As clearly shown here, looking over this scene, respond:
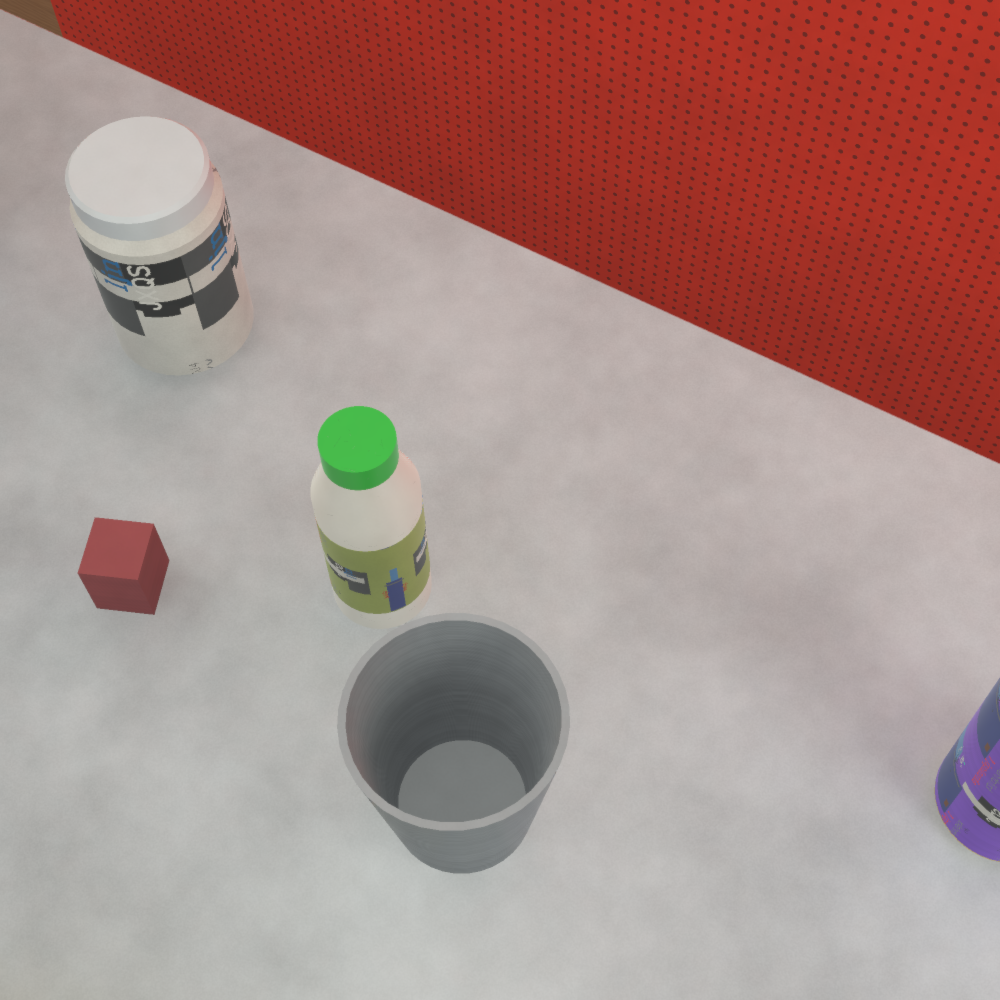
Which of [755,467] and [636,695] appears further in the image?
[755,467]

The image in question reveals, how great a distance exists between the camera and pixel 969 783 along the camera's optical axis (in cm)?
56.4

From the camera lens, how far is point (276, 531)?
678 millimetres

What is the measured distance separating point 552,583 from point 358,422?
14.2 centimetres

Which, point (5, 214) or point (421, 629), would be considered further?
point (5, 214)

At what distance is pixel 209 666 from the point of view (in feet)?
2.114

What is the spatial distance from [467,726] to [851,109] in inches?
19.63

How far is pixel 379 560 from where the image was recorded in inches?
23.57

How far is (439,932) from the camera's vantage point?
585 mm

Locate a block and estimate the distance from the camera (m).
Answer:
(124, 565), 0.632 m

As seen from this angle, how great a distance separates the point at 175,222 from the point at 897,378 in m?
0.616

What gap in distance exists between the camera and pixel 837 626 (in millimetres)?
650

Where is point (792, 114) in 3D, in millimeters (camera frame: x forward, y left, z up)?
(935, -184, 243)

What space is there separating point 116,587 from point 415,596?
12.8 cm

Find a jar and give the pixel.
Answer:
[160, 244]

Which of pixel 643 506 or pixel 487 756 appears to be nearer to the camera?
pixel 487 756

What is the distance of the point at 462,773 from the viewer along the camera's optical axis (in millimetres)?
614

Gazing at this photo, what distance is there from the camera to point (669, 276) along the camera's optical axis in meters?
1.127

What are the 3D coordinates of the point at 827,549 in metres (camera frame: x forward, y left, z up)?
(0.670, -0.148, -0.022)
